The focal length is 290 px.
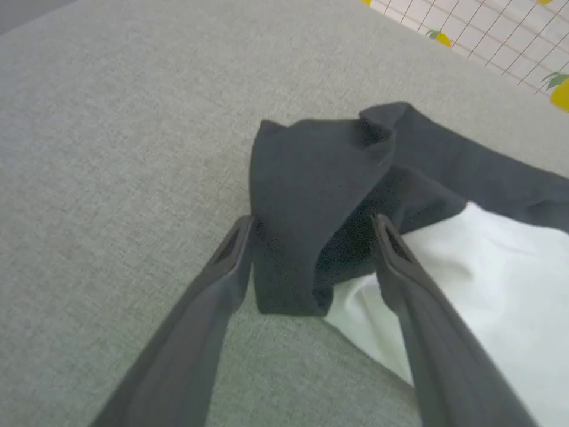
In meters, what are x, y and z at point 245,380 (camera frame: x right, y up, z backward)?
(-0.017, -0.071, -0.126)

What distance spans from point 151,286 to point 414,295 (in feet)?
0.375

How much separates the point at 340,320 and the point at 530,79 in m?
0.893

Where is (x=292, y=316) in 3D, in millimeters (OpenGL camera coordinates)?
(4, -48, -137)

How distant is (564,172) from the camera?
0.223m

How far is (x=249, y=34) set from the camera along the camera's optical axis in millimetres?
233

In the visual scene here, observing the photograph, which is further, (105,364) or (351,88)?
(351,88)

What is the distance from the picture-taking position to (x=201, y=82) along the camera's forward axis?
19.7 cm

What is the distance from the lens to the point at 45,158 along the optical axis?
0.514ft

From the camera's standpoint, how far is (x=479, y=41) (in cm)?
66.6

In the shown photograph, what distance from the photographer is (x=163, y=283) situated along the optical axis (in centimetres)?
13.7

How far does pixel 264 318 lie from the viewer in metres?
0.137

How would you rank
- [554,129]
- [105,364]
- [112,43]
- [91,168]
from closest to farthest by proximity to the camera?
1. [105,364]
2. [91,168]
3. [112,43]
4. [554,129]

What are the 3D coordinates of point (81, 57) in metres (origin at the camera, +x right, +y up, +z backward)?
(-0.140, 0.107, -0.197)

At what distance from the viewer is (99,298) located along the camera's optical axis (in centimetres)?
13.2

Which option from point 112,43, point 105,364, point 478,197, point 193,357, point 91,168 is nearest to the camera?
point 193,357

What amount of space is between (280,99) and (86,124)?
4.68 inches

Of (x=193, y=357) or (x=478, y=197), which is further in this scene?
(x=478, y=197)

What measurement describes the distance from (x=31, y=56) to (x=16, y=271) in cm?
15.7

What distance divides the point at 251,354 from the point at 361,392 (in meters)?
0.052

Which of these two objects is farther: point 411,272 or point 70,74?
point 70,74

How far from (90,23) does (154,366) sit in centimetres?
26.8

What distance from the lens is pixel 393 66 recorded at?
0.806 feet
